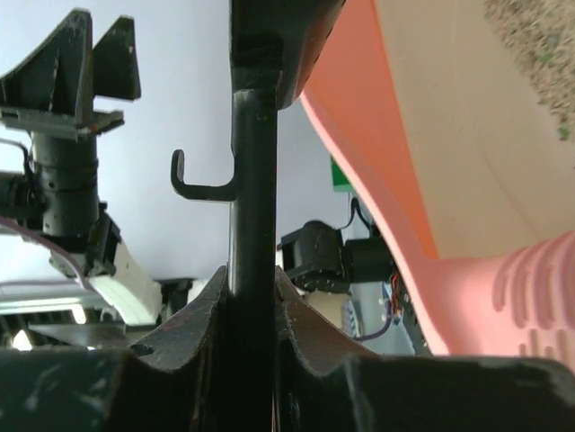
larger camera distance the spot at pixel (299, 408) or the spot at pixel (420, 31)	the spot at pixel (420, 31)
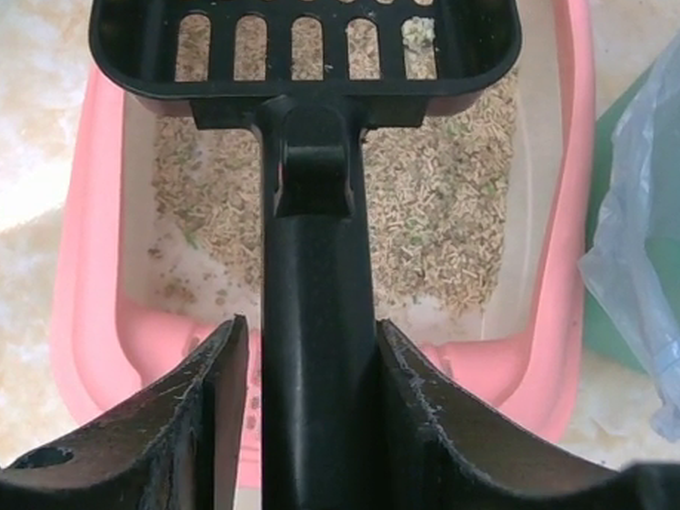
larger camera distance the spot at pixel (526, 292) or the spot at pixel (526, 457)	the spot at pixel (526, 292)
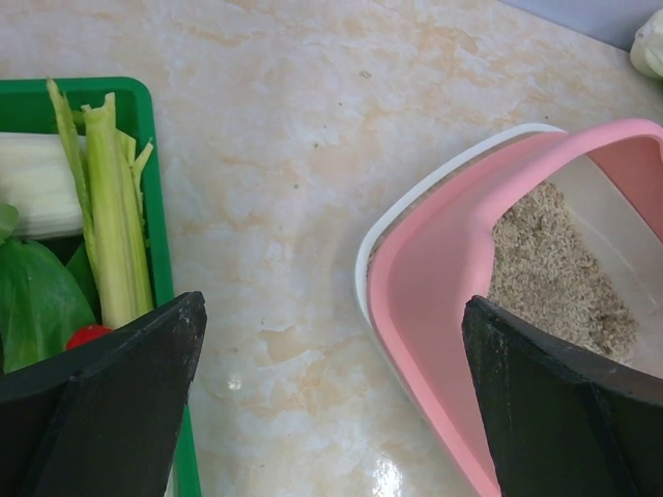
larger camera distance the spot at pixel (197, 270) or the spot at pixel (483, 22)	the spot at pixel (483, 22)
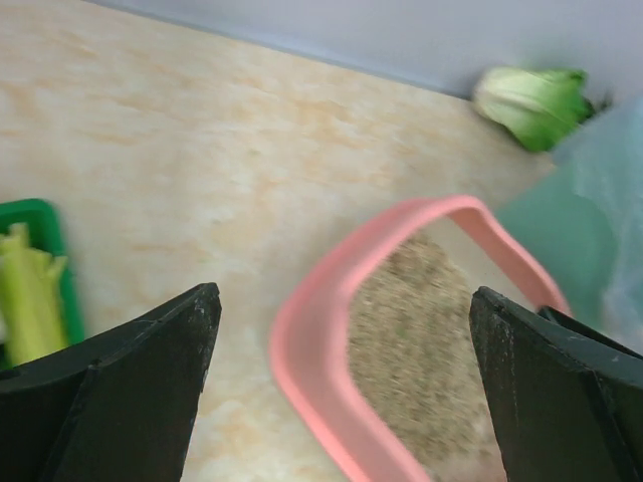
larger camera distance the spot at pixel (331, 339) or the spot at pixel (380, 129)	the spot at pixel (380, 129)
